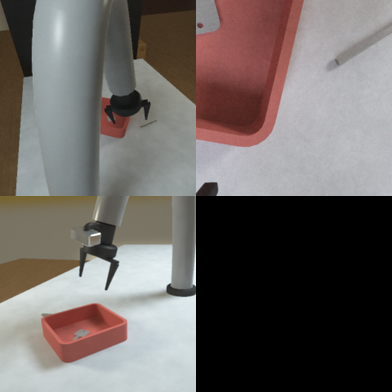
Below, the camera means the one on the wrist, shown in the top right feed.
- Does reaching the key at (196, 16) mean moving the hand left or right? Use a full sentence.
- Relative to the end effector, the key at (196, 16) falls on the left.
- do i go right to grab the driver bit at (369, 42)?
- yes
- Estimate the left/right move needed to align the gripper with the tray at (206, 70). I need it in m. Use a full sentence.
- The arm's lateral step to align the jaws with the tray at (206, 70) is 0.068 meters left.
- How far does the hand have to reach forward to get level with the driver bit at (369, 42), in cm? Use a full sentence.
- Along the gripper's pointing direction, the driver bit at (369, 42) lies ahead of the fingertips by 10.5 centimeters.
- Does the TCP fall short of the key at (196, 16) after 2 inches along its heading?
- yes
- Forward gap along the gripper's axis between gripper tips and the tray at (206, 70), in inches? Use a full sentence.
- The tray at (206, 70) lies ahead of the gripper tips, along the gripper axis, by 3.1 inches.
